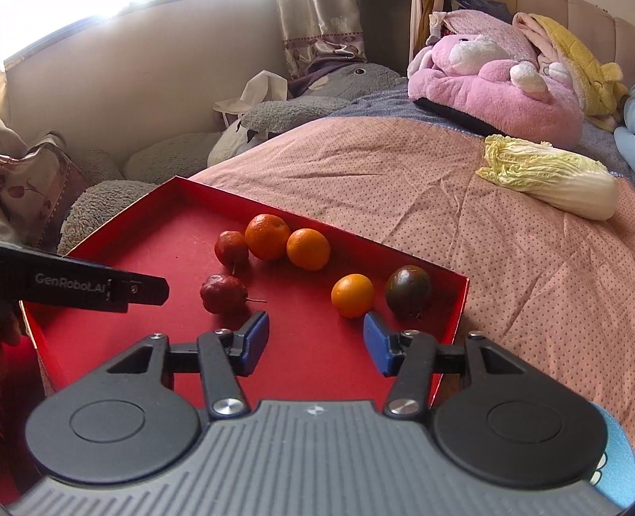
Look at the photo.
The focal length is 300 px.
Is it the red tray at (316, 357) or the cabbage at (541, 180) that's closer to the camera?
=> The red tray
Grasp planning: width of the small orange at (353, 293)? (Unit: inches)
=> 1.2 inches
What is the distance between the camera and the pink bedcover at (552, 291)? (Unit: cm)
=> 20.2 centimetres
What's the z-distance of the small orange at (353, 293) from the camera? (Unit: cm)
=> 20.0 centimetres
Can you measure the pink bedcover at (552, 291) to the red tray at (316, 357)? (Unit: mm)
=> 214 millimetres
